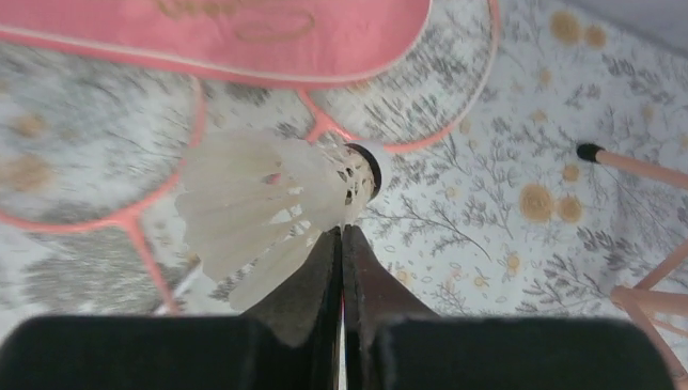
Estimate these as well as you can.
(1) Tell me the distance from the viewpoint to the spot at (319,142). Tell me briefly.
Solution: The spot at (319,142) lies at roughly 16.4 inches from the camera.
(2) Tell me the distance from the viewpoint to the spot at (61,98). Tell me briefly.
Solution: The spot at (61,98) lies at roughly 14.4 inches from the camera.
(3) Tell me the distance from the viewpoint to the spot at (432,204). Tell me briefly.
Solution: The spot at (432,204) lies at roughly 17.3 inches from the camera.
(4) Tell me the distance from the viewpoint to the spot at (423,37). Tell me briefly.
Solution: The spot at (423,37) lies at roughly 18.0 inches from the camera.
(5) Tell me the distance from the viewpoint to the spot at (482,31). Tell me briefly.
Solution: The spot at (482,31) lies at roughly 18.7 inches from the camera.
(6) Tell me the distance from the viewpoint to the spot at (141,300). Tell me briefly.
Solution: The spot at (141,300) lies at roughly 14.4 inches from the camera.
